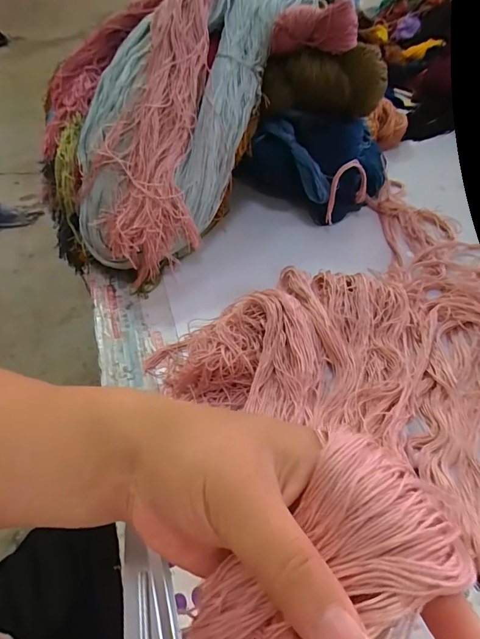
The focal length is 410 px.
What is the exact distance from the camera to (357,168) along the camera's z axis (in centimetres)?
49.6

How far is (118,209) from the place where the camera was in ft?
1.416

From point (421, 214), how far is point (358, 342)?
23.2cm

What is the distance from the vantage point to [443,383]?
0.374m

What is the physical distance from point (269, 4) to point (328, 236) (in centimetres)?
26.8

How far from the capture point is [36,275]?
132.7 cm

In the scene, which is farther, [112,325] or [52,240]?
[52,240]

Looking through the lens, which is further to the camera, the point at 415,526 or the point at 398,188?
the point at 398,188

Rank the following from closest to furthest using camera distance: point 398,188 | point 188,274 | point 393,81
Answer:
1. point 188,274
2. point 398,188
3. point 393,81

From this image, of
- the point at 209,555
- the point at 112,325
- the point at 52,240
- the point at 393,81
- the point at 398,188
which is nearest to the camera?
the point at 209,555

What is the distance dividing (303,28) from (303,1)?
7.0cm

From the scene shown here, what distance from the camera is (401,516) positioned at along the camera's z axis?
14.0 cm

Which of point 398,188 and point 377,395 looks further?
point 398,188

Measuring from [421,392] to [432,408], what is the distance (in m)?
0.016

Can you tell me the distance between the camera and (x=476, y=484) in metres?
0.329

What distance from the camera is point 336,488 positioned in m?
0.148

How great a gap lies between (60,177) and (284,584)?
46.7 cm

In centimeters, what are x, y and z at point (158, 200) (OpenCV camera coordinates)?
(-8.6, -12.5, 43.0)

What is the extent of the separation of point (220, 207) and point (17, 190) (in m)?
1.453

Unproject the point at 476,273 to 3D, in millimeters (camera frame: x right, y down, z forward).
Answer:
(265, -52, 462)

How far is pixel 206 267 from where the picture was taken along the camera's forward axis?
0.496 meters

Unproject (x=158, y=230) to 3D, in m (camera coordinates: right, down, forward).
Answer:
(-0.087, -0.095, 0.440)

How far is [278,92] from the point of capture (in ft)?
1.530
